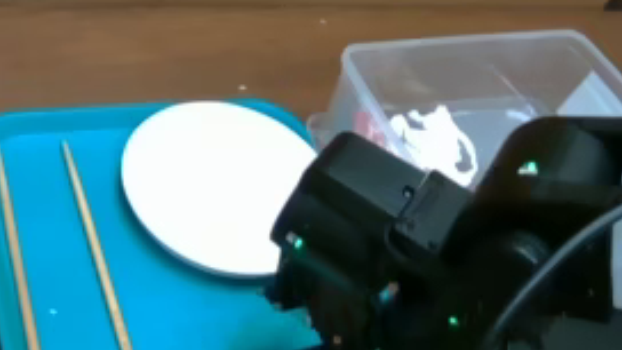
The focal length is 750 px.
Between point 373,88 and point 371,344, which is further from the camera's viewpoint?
point 373,88

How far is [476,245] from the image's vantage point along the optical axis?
315 mm

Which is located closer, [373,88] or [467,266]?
[467,266]

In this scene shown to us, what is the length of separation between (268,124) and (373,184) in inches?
13.37

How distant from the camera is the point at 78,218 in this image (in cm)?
57.5

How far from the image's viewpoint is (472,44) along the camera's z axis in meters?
0.743

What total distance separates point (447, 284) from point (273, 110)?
0.411 m

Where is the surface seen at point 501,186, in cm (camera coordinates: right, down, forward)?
(7.7, 0.5, 30.7)

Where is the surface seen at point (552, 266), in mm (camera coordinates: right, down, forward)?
(92, 36, 287)

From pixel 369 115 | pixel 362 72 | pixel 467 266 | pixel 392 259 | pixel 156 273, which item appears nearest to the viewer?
pixel 467 266

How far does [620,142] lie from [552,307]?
2.85 inches

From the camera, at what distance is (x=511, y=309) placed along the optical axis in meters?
0.297

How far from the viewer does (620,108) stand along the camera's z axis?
780 mm

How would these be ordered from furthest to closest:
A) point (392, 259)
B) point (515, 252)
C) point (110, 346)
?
point (110, 346) > point (392, 259) > point (515, 252)

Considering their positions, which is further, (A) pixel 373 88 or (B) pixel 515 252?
(A) pixel 373 88

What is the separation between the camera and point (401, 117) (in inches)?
29.71

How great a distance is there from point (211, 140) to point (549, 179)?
40.8 centimetres

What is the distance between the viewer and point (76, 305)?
0.525m

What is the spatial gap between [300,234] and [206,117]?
316 millimetres

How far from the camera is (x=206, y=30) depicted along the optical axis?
2.577 feet

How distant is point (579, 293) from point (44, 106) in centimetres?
49.5

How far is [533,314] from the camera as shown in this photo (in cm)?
31.9

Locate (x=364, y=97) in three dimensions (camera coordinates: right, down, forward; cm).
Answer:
(4.4, -6.3, 63.3)
